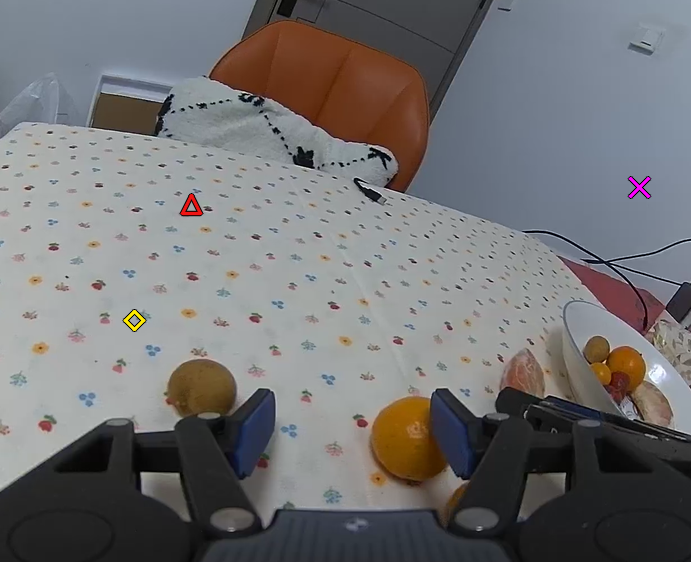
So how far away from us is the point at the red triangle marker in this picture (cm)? 29.3 cm
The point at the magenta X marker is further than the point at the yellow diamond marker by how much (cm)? 67.6 cm
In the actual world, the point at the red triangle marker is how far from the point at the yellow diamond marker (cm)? 13.3 cm
